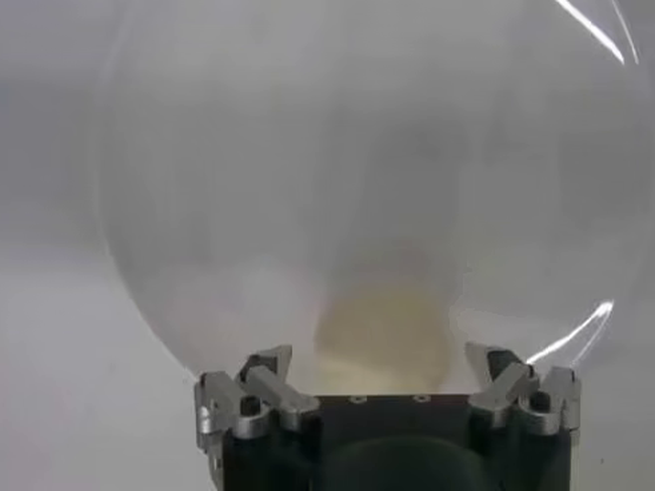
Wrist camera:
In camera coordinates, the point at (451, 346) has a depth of 26.6 cm.
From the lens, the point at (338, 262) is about 26.2 cm away.
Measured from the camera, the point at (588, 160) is 25.5 cm away.
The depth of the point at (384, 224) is 26.0 cm.
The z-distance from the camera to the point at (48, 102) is 25.6 cm.
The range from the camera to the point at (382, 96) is 25.3 cm.
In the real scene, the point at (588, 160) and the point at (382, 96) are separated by 13.1 cm, point to point.
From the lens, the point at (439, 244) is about 26.1 cm away.
